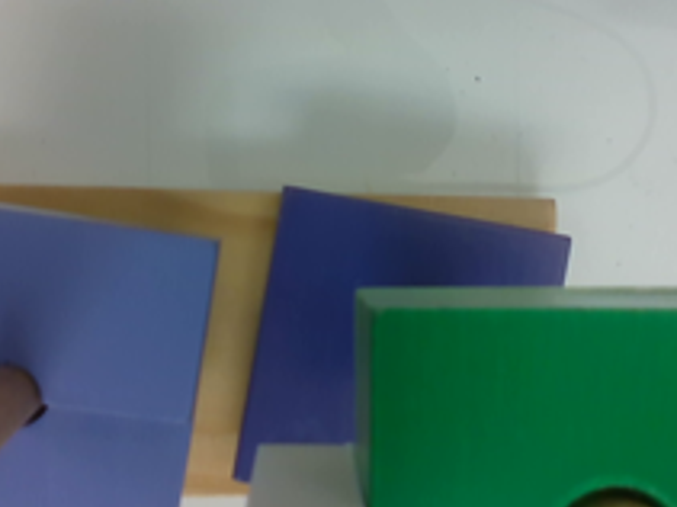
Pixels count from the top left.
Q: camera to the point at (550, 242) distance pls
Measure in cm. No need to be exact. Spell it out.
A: Twenty-six centimetres
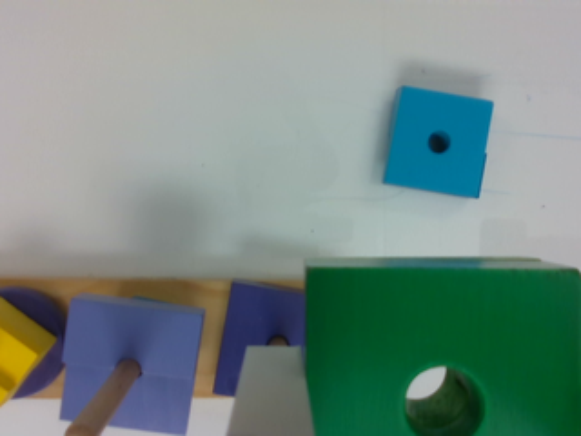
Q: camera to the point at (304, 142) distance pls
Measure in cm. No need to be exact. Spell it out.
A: Forty-two centimetres
